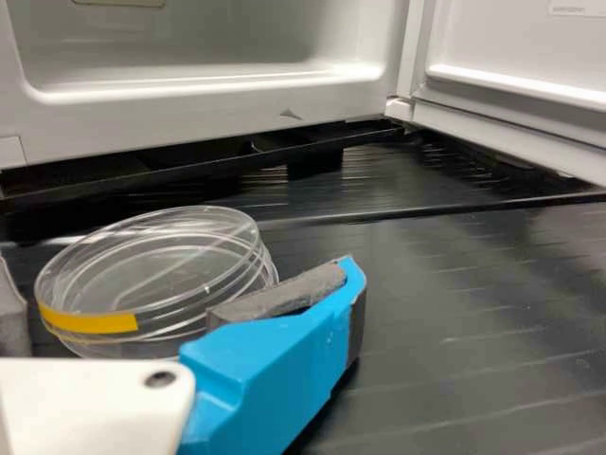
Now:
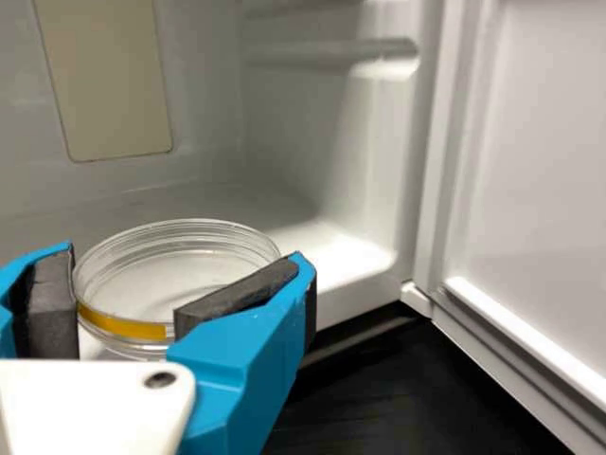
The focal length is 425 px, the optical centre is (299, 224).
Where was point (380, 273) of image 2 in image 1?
[371, 82]
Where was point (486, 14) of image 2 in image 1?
out of view
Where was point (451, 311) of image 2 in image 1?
[432, 98]
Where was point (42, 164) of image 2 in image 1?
[42, 1]
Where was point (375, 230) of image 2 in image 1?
[366, 49]
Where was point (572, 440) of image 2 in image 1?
[525, 148]
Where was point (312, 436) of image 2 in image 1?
[323, 191]
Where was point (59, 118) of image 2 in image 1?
out of view
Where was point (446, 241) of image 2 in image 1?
[431, 34]
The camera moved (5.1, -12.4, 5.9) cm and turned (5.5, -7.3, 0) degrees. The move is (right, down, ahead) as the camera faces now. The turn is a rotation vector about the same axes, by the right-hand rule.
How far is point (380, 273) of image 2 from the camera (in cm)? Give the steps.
Match in image 1: (371, 82)
Lens distortion: small
Corrected for the turn = (371, 82) rotated by (-5.5, 7.3, 0) degrees = (425, 123)
Parallax in y = 123 - 273 = -150 px
Pixels from centre = 123 - 224 = -101 px
Depth = (focal length * move down - pixels from centre * move ahead) / parallax = (425 * (-12.4) - (-101) * 5.9) / (-150) = (-5270 - (-595.9)) / (-150) = -4674.1 / (-150) = 31.2 cm
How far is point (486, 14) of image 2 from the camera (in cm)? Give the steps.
Match in image 1: out of view, so can't triangulate
Depth ≈ 20.5 cm
